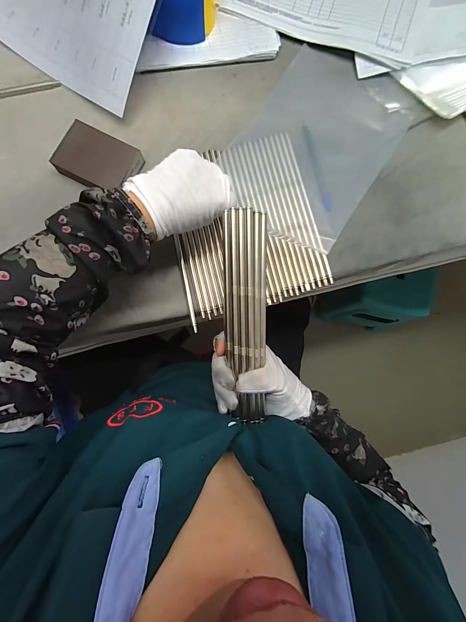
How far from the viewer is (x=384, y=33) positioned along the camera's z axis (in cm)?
38.9

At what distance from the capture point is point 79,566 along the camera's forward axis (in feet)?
0.423

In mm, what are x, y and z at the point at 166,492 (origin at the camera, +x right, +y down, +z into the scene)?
(-44, 119, 171)

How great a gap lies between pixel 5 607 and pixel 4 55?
2.004ft

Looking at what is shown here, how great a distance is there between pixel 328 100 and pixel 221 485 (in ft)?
1.644

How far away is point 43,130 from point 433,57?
575mm

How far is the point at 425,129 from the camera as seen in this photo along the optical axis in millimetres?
387

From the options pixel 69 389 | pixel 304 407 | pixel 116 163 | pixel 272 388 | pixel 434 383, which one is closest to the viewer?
pixel 272 388

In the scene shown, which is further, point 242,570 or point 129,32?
point 129,32

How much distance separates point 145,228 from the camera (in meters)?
0.244

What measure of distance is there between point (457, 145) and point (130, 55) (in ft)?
1.552

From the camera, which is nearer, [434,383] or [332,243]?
[332,243]

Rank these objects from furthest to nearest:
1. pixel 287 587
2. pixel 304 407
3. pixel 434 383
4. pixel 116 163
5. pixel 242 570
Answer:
pixel 434 383 > pixel 116 163 > pixel 304 407 > pixel 242 570 > pixel 287 587

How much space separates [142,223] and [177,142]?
20.8cm

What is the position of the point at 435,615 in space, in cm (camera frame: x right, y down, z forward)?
(12.4, 18.6, 16.0)

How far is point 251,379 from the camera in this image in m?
0.257

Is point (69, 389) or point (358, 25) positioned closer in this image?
point (358, 25)

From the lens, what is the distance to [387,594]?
162 millimetres

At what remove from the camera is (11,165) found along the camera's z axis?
36.2cm

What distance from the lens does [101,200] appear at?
223 millimetres

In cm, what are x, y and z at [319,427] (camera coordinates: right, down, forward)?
(9.7, 13.0, 29.2)

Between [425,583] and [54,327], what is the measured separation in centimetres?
33.0

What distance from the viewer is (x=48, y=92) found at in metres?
0.372
